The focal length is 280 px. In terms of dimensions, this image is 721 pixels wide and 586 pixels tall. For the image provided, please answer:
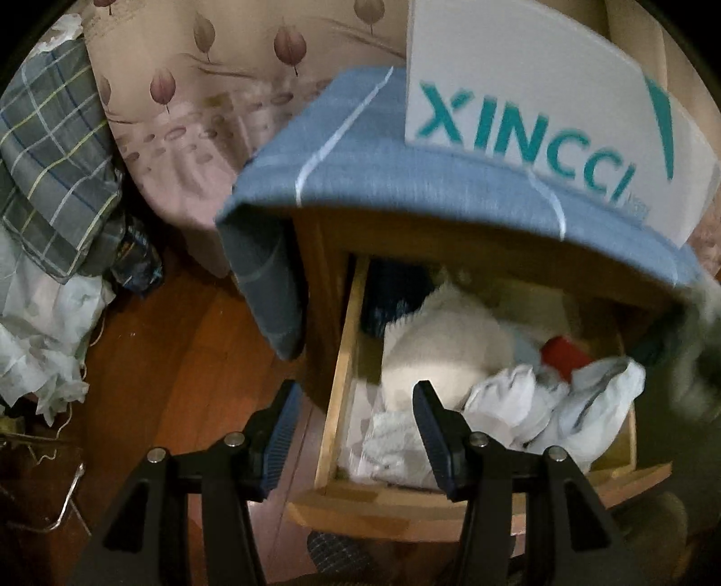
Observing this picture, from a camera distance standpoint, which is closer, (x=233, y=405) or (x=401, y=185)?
(x=401, y=185)

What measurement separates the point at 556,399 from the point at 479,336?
12.2 cm

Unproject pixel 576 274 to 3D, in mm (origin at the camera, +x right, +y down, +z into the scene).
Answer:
(188, -30, 181)

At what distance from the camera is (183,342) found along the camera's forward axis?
2.013 feet

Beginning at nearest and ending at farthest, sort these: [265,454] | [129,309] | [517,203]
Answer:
[265,454]
[517,203]
[129,309]

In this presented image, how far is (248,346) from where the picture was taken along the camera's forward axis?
0.607 meters

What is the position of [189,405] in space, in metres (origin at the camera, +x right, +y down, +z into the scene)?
(-0.384, 0.217, 0.527)

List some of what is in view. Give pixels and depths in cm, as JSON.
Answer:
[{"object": "wooden drawer", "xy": [343, 374], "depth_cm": 23.4}, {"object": "blue cloth", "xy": [361, 171], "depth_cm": 11.7}, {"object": "white XINCCI shoe box", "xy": [532, 104], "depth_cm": 10.1}]

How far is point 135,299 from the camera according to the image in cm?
69.6

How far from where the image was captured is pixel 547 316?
0.336 m

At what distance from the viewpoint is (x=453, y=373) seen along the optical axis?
0.238 m

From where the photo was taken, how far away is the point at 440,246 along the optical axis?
0.194 metres

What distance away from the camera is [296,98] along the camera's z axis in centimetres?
39.1

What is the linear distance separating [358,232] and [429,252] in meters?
0.055

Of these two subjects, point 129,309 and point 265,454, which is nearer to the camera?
point 265,454

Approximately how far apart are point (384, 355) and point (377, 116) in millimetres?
216

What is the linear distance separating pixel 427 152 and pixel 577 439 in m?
0.268

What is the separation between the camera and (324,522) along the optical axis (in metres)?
0.125
